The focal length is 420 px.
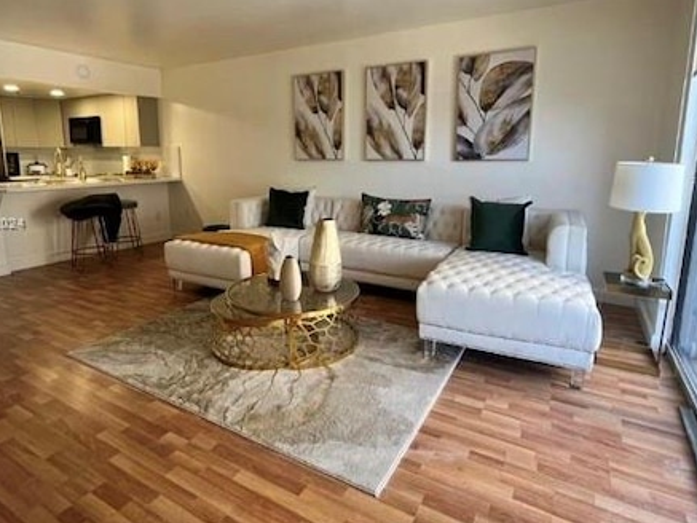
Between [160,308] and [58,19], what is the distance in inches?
110

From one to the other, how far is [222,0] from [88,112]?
394 centimetres

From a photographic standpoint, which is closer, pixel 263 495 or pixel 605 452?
pixel 263 495

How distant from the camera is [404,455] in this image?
1956 mm

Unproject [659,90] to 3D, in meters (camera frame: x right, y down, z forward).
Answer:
(2.45, -1.38, 3.41)

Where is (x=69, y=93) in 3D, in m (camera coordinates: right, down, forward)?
(-3.89, -2.35, 5.44)

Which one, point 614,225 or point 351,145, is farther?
point 351,145

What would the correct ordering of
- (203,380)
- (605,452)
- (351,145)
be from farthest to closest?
(351,145) > (203,380) > (605,452)

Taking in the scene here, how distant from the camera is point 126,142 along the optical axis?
581cm

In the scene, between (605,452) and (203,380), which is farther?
(203,380)

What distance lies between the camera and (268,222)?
187 inches

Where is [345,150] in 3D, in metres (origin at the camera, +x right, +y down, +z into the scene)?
(-0.05, -1.28, 4.71)

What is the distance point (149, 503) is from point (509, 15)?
4.33 metres

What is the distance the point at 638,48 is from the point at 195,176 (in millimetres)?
5294

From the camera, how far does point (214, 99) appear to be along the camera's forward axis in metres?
5.48

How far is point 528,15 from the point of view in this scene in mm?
3639

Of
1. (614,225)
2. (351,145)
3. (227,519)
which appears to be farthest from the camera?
(351,145)

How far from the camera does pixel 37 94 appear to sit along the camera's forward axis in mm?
5514

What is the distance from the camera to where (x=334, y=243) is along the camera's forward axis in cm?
282

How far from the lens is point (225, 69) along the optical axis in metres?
5.28

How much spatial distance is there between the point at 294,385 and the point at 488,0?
333 centimetres

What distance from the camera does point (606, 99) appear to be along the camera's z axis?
3.57m

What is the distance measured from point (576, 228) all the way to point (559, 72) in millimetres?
1514
